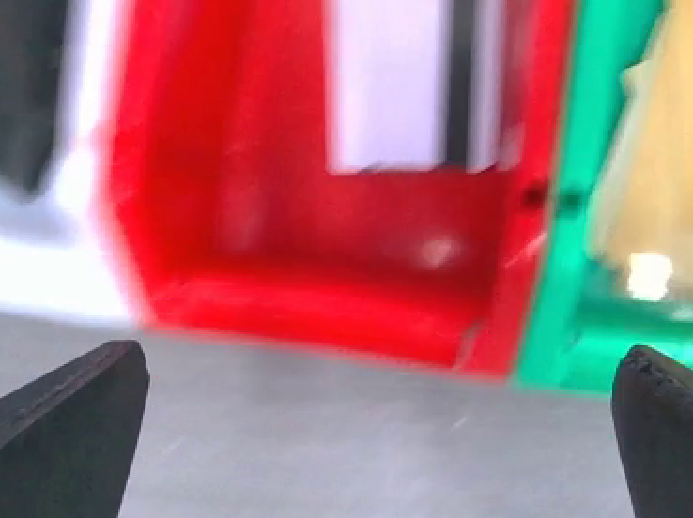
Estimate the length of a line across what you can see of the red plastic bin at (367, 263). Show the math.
Physical size ~ 11.7 cm
Edges: (129, 37), (559, 92)
Size in pixels = sqrt((559 - 129)**2 + (92 - 37)**2) = 434 px
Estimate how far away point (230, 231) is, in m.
0.294
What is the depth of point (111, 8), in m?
0.223
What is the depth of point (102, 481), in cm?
13.0
